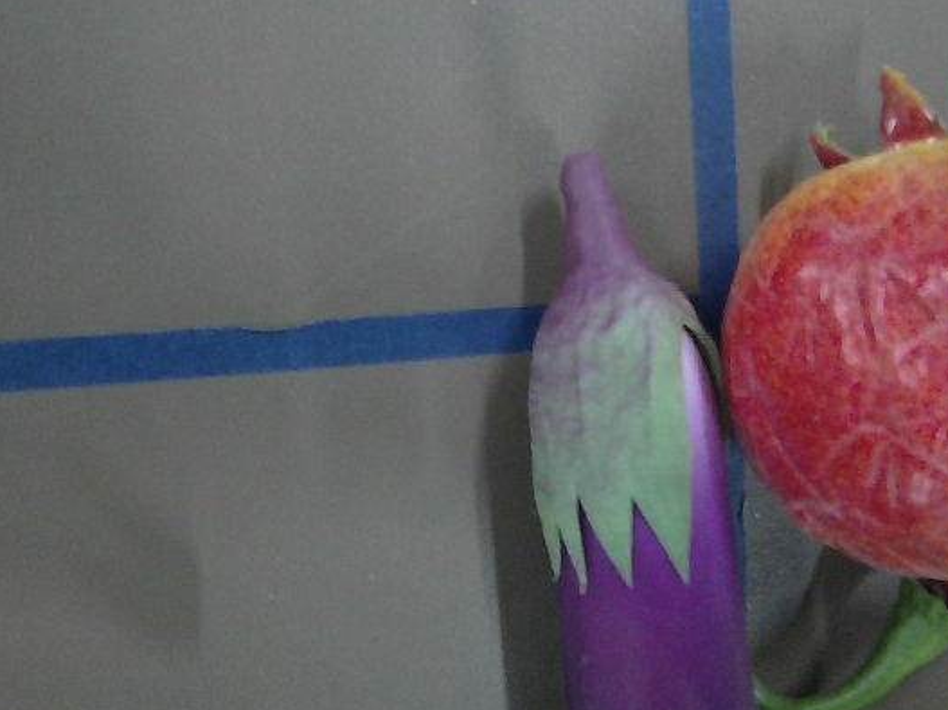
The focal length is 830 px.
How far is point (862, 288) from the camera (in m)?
0.133
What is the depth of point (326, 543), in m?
0.175
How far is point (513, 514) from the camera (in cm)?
18.2
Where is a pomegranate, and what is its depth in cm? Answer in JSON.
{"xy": [893, 311], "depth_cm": 13.0}
